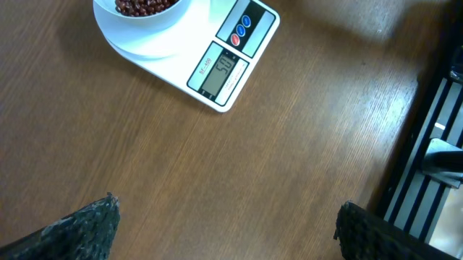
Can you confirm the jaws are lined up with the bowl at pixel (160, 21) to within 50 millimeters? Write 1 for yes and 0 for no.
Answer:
0
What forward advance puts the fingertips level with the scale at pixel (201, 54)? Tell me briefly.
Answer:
237 millimeters along the approach axis.
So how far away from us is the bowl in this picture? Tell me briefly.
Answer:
About 250 millimeters.
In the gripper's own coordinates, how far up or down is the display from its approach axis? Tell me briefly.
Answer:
8 millimeters up relative to the gripper axis.
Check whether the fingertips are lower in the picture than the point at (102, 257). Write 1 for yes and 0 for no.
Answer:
0.
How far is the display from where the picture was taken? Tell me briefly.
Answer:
That's 298 millimeters.
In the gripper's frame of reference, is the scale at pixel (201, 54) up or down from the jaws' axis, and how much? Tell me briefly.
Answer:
Move the gripper 28 millimeters up.
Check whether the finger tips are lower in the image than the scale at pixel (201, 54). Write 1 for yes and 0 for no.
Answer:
1.
